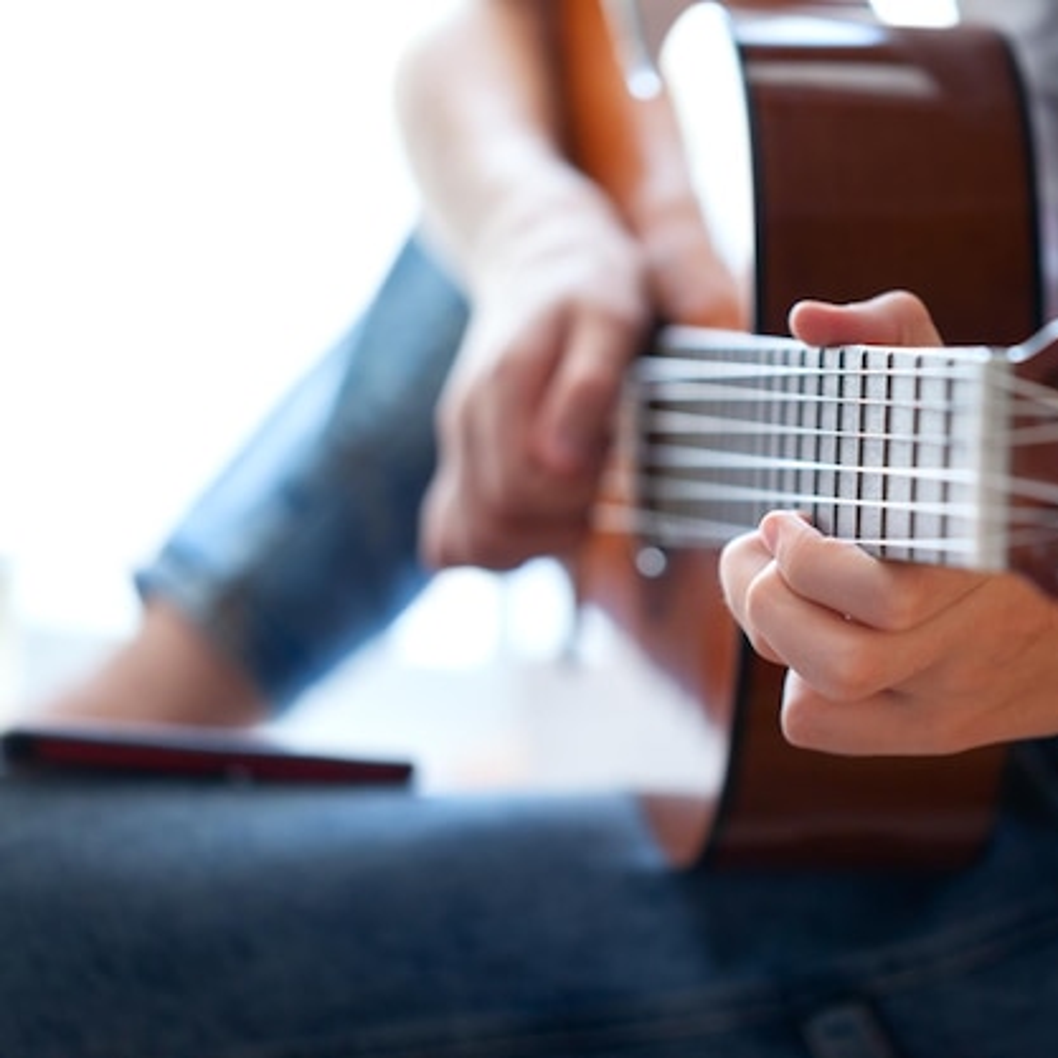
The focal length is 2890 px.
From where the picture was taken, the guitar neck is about 789 millimeters away.
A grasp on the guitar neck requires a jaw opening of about 48 millimeters.
